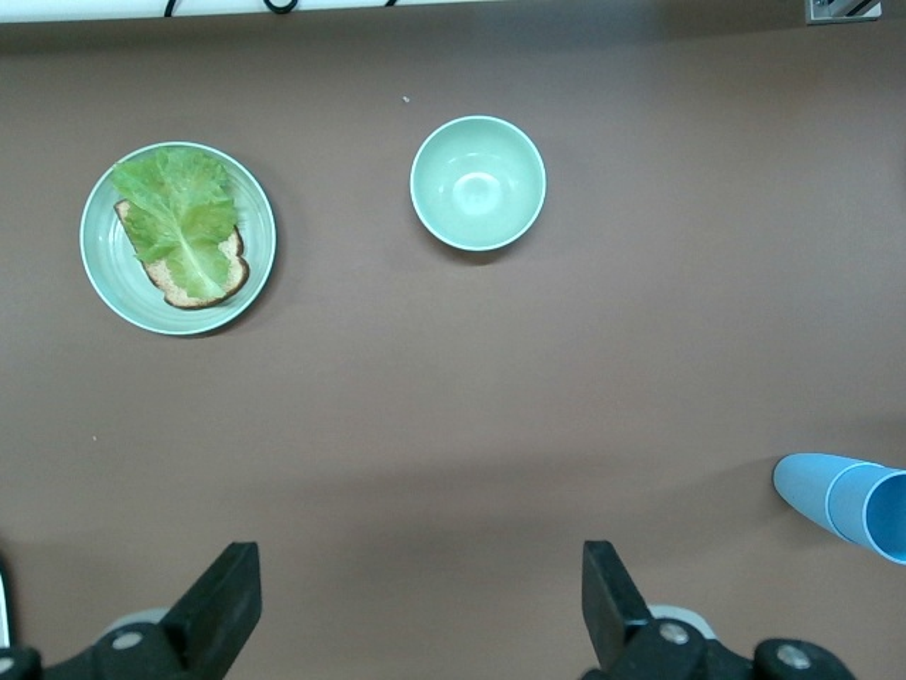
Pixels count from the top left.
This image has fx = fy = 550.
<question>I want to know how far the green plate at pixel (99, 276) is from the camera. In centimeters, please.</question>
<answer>56.3 cm</answer>
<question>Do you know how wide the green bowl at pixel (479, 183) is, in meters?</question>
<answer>0.135 m</answer>
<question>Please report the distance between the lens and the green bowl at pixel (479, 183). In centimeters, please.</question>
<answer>58.2 cm</answer>
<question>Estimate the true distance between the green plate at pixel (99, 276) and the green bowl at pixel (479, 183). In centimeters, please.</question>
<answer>40.6 cm</answer>
